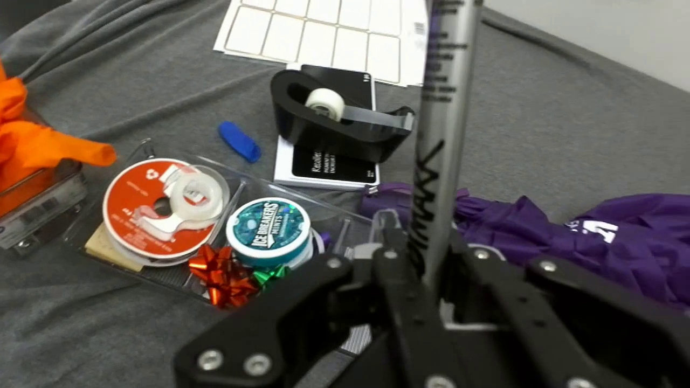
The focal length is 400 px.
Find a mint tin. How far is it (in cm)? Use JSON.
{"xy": [268, 232], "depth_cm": 36.4}
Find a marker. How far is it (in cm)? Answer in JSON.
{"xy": [443, 124], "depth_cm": 11.9}
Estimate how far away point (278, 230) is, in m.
0.37
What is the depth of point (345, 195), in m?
0.46
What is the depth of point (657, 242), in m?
0.42
